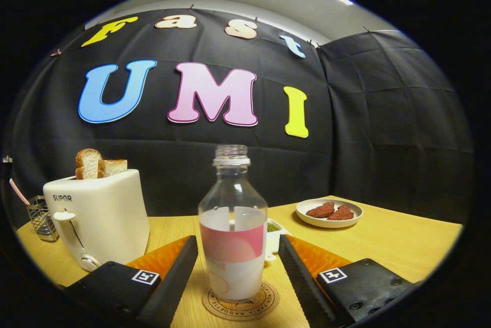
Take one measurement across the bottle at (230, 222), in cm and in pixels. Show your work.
Actual size: about 5.3 cm
Endpoints: (200, 222), (266, 222)
Size in pixels = 266 - 200 = 66 px
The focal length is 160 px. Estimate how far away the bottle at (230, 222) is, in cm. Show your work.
Depth = focal length * actual size / size in pixels = 160 * 5.3 / 66 = 12.8 cm
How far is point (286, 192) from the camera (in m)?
0.760
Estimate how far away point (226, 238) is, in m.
0.115
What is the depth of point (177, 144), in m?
0.500
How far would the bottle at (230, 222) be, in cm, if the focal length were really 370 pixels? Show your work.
Depth = focal length * actual size / size in pixels = 370 * 5.3 / 66 = 29.7 cm
